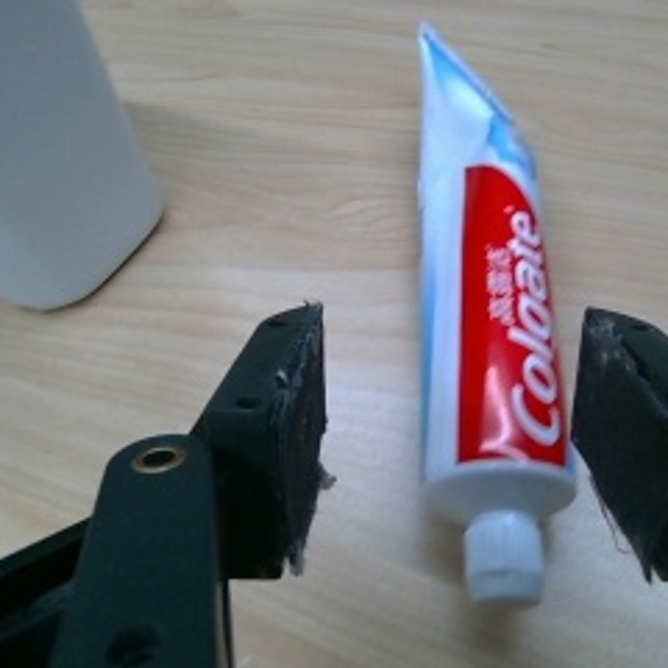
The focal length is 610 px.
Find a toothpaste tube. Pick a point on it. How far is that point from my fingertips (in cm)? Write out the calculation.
Where the fingertips would meet: at (450, 369), depth ≈ 11.2 cm
Toothpaste tube: at (499, 474), depth ≈ 13.2 cm
Ahead = object depth - fingertip depth = 13.2 - 11.2 = 2.0 cm
Right of the fingertips ≈ 1.2 cm
Down from the fingertips ≈ 2.4 cm
Distance = sqrt(ahead^2 + right^2 + down^2) = sqrt(2.0^2 + 1.2^2 + 2.4^2) = 3.3 cm
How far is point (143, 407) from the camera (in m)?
0.190
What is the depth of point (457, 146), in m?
0.201
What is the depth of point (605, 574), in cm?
15.5
